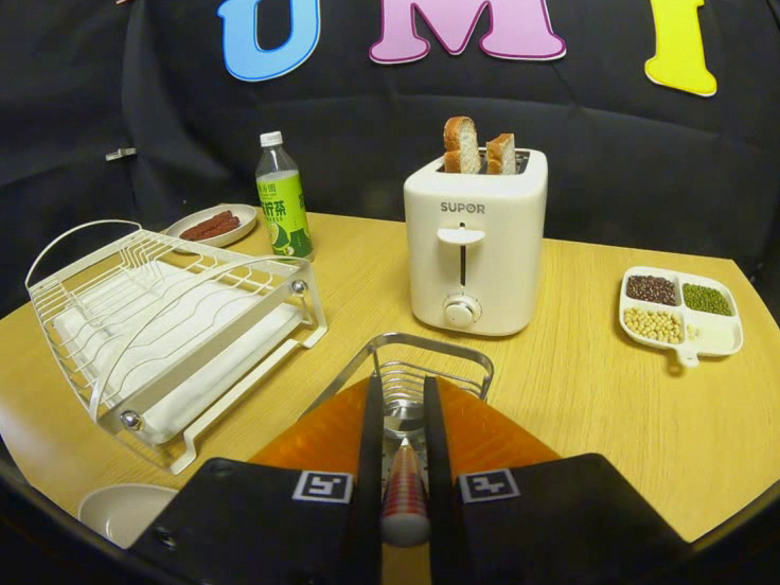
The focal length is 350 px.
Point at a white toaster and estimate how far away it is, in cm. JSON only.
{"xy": [471, 212], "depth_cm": 26.0}
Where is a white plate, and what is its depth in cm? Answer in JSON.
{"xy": [245, 226], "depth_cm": 60.5}
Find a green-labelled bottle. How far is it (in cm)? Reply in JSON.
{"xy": [278, 173], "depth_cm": 42.9}
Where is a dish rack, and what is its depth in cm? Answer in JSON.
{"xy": [174, 316], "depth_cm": 35.3}
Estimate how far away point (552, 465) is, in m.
0.065
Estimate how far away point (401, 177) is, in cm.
66.6
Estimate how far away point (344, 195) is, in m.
0.731
